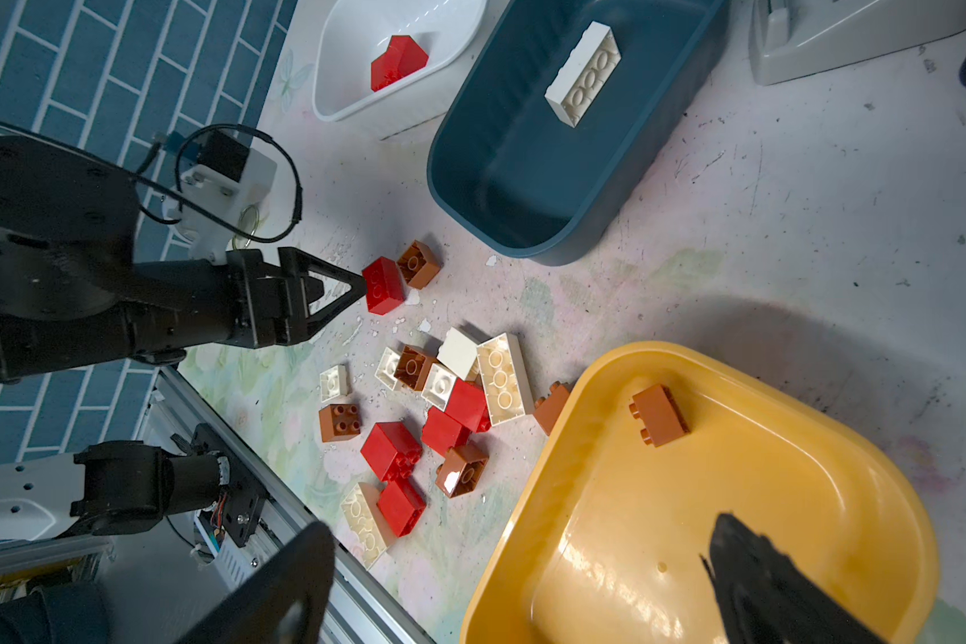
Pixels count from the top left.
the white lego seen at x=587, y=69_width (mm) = 38
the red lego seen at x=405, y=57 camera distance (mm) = 426
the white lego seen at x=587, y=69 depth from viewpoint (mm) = 311
